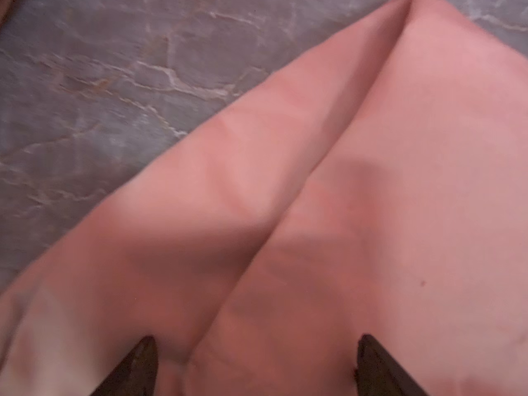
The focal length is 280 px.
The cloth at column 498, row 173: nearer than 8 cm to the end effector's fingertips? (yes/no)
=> no
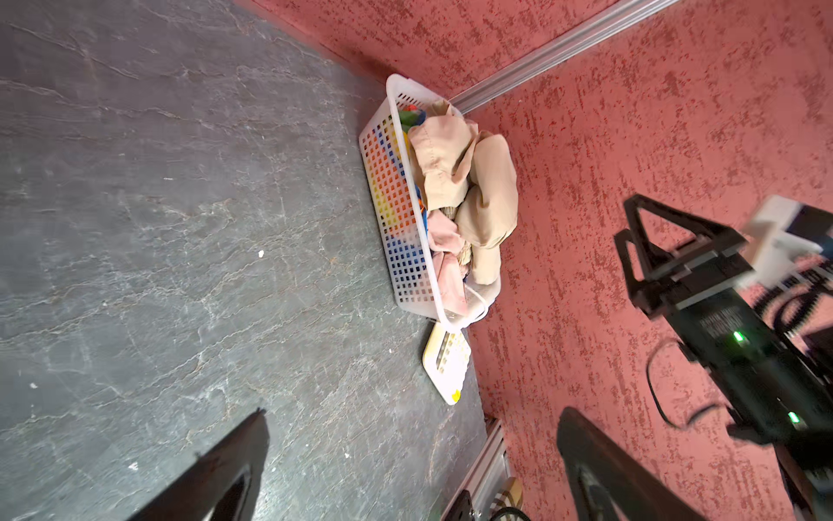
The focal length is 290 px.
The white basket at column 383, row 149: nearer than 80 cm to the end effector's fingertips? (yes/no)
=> yes
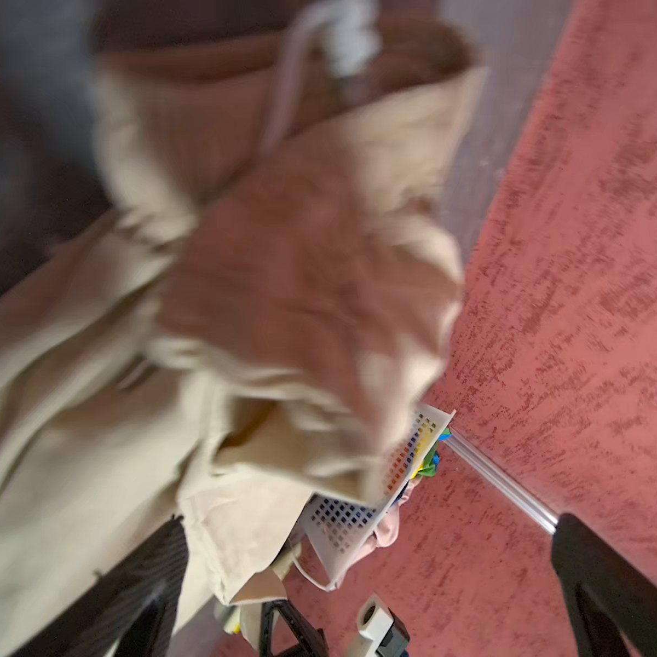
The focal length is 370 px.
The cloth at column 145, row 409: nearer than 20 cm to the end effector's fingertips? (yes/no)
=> yes
